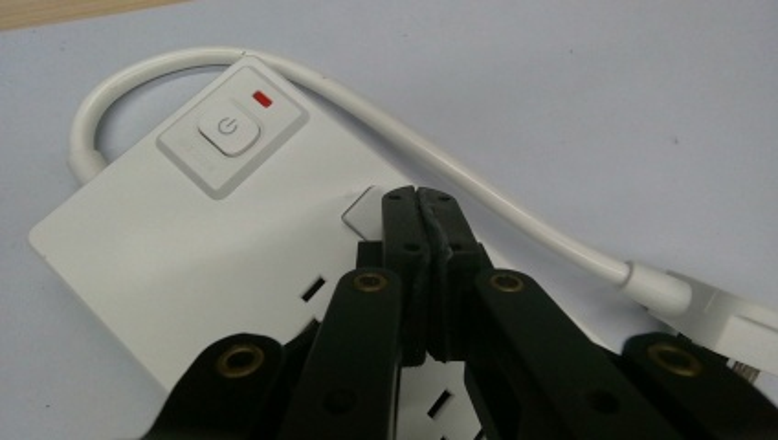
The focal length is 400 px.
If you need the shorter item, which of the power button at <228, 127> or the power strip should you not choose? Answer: the power strip
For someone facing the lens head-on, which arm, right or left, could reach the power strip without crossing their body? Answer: right
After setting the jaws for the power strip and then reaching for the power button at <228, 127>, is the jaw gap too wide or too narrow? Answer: too wide
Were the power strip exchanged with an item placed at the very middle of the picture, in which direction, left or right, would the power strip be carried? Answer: right
